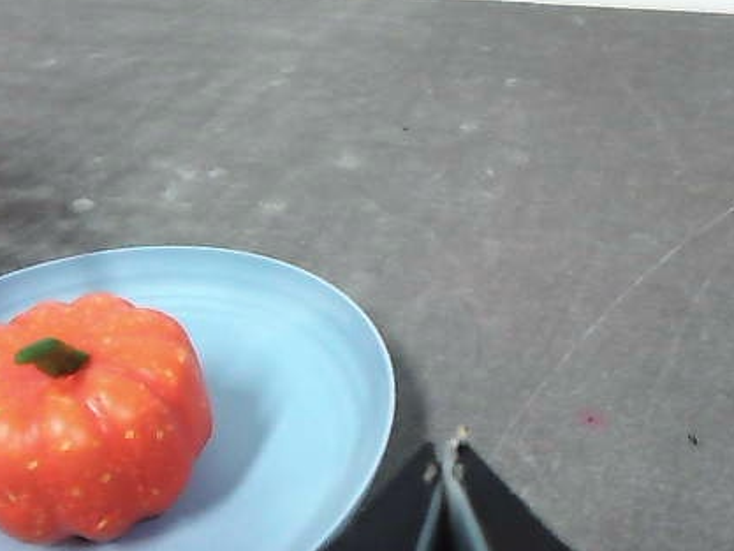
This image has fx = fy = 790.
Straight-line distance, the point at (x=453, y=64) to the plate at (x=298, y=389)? 37.0 centimeters
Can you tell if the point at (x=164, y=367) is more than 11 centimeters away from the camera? Yes
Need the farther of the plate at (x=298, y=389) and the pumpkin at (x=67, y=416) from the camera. The plate
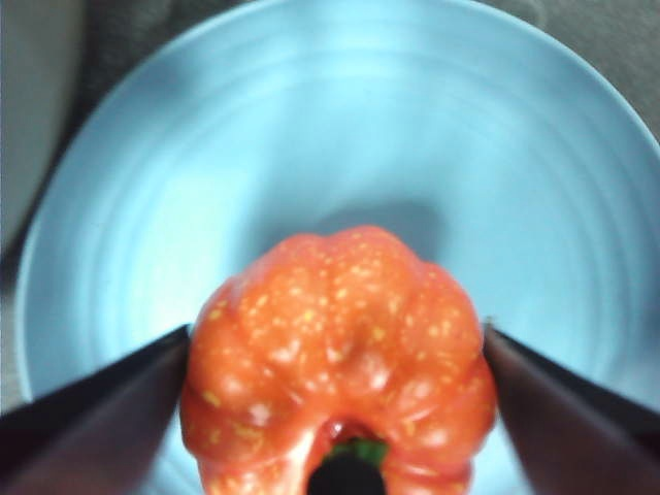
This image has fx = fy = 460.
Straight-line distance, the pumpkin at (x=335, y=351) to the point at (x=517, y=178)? 9.4 centimeters
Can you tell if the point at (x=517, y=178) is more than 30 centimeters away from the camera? No
